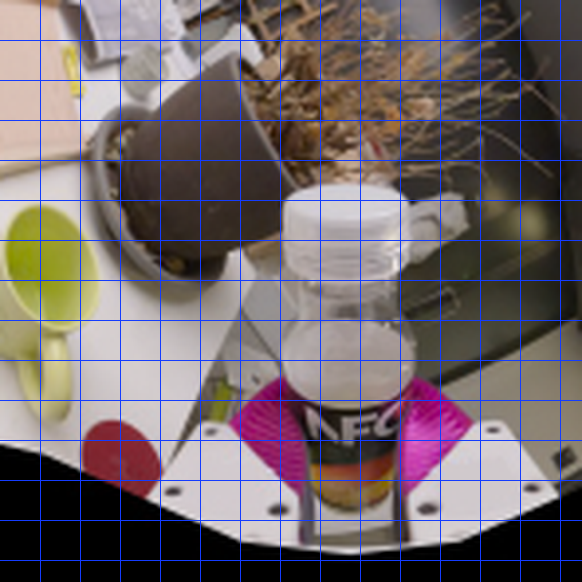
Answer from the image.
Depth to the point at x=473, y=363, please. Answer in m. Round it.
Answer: 3.3 m
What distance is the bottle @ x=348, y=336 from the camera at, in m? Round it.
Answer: 0.1 m
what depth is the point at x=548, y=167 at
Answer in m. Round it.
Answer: 2.1 m
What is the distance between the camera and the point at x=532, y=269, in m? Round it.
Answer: 2.7 m
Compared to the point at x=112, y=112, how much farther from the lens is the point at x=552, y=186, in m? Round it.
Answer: 1.9 m
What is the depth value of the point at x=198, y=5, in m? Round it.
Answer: 1.6 m
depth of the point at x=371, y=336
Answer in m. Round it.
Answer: 0.1 m
